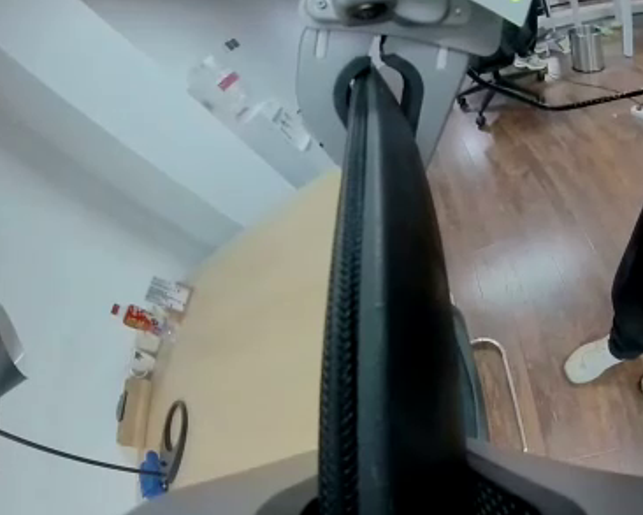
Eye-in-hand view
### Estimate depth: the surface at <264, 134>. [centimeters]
Approx. 181 centimeters

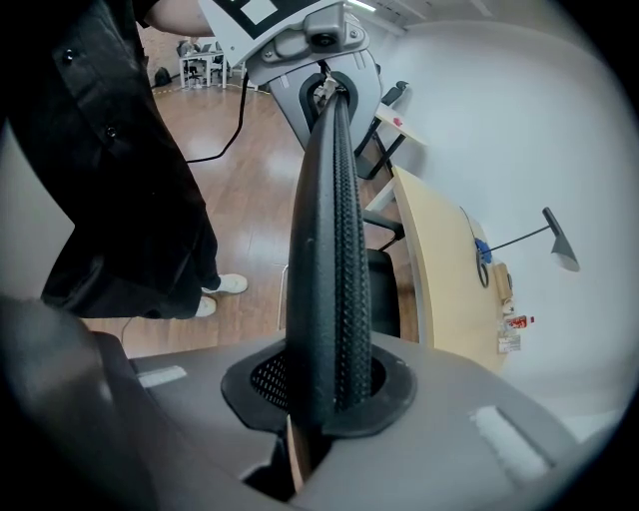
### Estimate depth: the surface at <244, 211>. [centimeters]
Approx. 106 centimeters

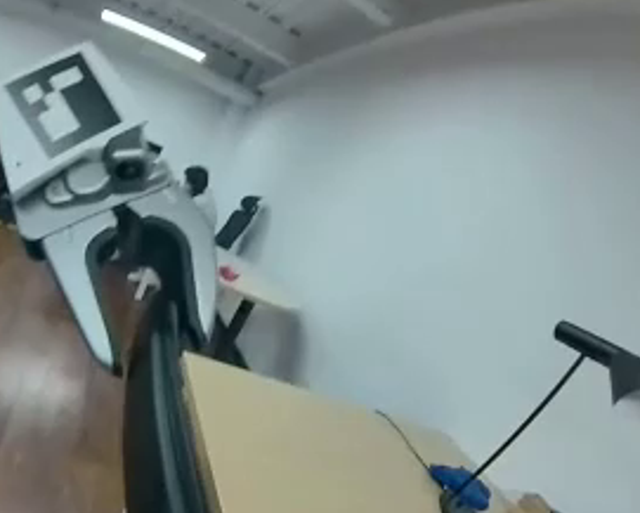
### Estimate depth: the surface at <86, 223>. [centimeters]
Approx. 19 centimeters

